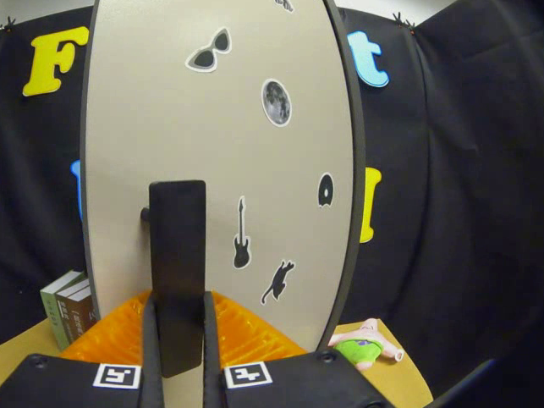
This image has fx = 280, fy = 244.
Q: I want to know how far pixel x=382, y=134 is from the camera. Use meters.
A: 0.893
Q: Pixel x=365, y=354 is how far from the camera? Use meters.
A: 0.591
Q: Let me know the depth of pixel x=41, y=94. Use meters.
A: 0.607
